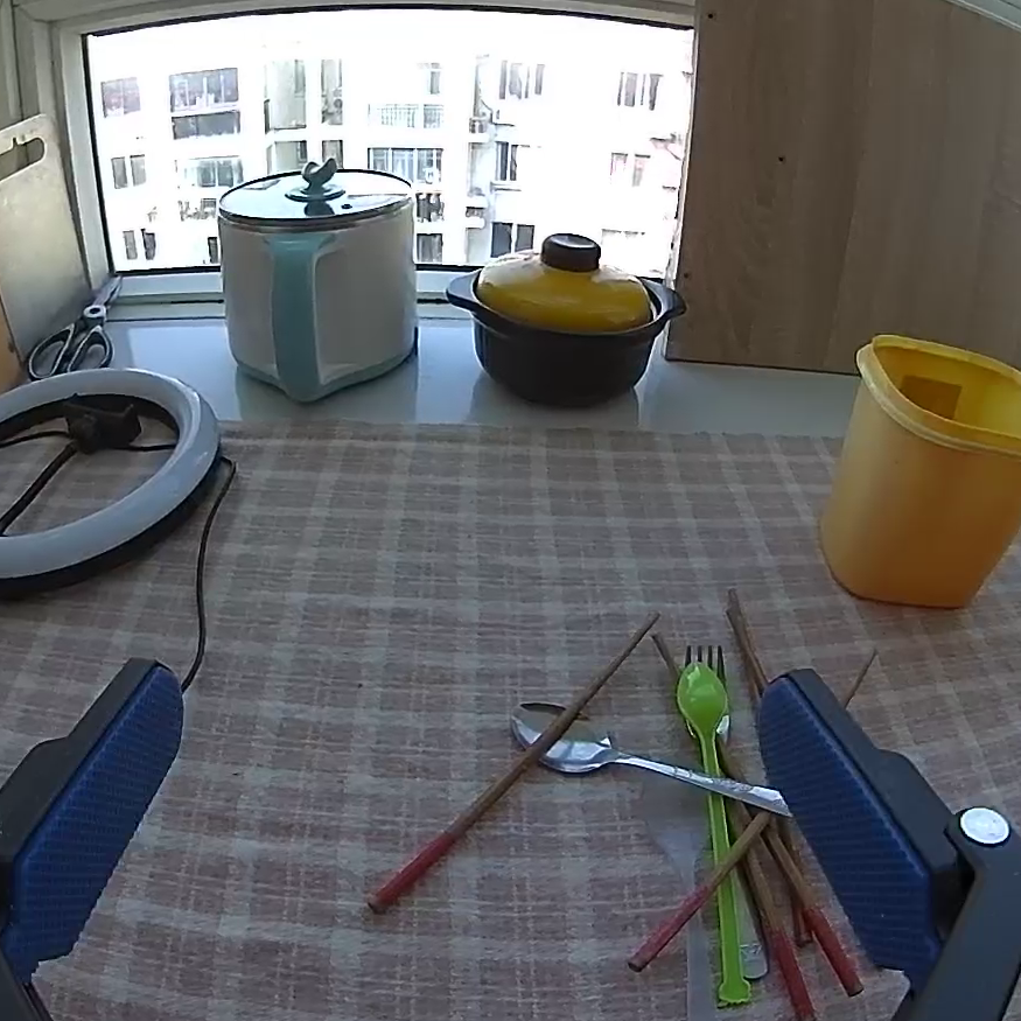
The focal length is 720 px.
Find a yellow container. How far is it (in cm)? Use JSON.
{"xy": [950, 450], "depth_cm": 32.4}
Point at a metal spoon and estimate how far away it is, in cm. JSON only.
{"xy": [580, 750], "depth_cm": 32.3}
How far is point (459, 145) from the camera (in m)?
0.684
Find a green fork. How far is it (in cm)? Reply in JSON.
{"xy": [697, 692], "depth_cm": 32.6}
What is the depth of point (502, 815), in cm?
29.9
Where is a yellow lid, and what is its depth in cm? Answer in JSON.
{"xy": [561, 287], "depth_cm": 54.6}
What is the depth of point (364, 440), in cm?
53.2
